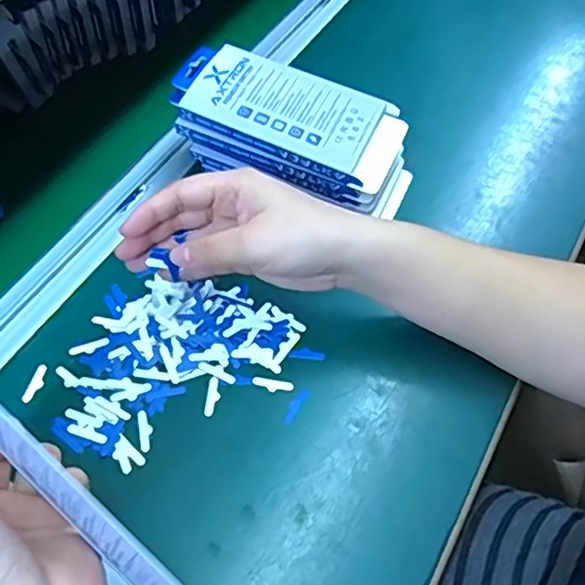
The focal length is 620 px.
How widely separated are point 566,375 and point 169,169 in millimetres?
332

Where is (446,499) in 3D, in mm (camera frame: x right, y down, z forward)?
(91, 122, 371)

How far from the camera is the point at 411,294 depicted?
0.377m

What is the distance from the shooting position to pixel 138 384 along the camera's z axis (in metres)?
0.405

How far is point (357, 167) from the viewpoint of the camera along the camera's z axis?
429 millimetres

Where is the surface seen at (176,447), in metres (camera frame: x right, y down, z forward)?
(-0.072, 0.096, 0.388)

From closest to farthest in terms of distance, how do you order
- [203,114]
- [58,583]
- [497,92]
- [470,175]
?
[58,583] → [203,114] → [470,175] → [497,92]

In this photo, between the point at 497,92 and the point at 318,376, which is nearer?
the point at 318,376

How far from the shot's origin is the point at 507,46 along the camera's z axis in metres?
0.597

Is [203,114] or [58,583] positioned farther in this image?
[203,114]

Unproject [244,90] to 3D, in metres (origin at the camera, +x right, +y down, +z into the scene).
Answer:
(-0.035, -0.148, 0.449)

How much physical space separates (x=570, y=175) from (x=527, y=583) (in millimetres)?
315

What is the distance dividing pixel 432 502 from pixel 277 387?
0.385ft

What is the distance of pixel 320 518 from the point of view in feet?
1.205

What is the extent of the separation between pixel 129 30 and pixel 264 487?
42.6 centimetres

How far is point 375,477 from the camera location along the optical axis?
1.248 ft

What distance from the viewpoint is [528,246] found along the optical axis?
0.481 meters

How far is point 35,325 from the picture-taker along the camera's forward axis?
0.431 metres

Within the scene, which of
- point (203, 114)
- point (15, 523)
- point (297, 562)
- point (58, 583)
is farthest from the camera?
point (203, 114)

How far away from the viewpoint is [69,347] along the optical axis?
41.9 centimetres

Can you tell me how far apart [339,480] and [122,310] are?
18.8 cm

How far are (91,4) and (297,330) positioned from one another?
1.125ft

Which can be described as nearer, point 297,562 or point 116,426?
point 297,562
